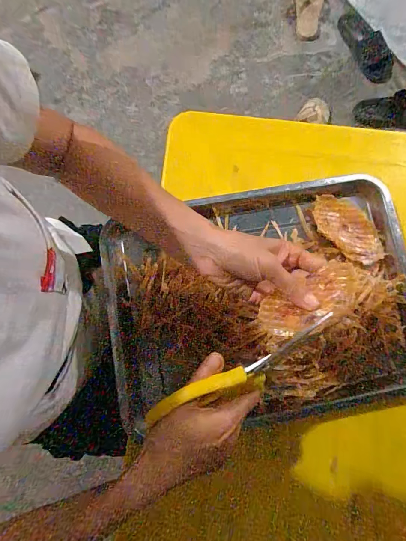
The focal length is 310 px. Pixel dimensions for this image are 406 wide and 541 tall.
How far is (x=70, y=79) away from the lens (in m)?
1.011

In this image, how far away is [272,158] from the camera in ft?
1.645

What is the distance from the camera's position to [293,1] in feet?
3.624

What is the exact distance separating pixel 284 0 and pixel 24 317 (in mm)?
1404

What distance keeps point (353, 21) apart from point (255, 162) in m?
1.022

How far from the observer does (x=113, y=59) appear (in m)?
1.000

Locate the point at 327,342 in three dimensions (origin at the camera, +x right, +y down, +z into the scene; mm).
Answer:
(148, 85, 351)

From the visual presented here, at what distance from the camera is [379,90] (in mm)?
996

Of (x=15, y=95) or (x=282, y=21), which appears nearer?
(x=15, y=95)

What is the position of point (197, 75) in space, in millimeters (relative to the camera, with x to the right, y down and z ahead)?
(-14, -693, 1099)

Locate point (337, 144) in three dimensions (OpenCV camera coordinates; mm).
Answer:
(210, -194, 460)

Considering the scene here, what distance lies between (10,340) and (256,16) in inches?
52.70

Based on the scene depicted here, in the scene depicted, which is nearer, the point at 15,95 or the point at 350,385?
the point at 15,95

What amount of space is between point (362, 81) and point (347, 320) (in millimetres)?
1058

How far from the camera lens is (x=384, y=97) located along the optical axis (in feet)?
3.236

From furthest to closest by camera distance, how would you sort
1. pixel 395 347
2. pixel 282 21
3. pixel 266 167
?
1. pixel 282 21
2. pixel 266 167
3. pixel 395 347

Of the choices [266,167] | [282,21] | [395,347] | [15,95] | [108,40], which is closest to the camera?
[15,95]

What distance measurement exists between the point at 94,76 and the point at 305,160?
85.1cm

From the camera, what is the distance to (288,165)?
1.656ft

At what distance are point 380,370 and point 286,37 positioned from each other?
1218mm

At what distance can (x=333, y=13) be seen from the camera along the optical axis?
1.097 metres

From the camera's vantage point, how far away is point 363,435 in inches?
21.11
